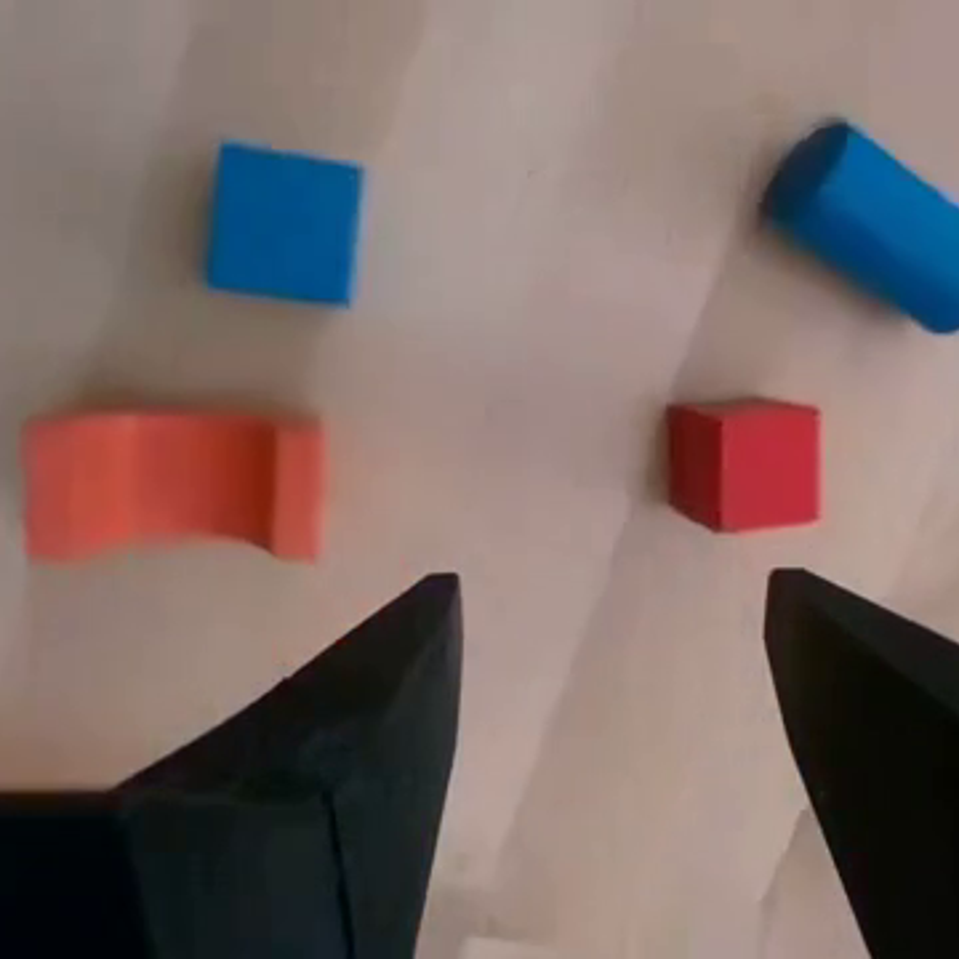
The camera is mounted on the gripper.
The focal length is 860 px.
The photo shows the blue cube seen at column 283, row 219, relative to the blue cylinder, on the left.
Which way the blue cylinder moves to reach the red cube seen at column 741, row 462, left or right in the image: left.
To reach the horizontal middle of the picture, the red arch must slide right.
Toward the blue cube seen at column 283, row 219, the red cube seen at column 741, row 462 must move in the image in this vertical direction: up.
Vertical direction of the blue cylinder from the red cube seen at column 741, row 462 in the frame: up
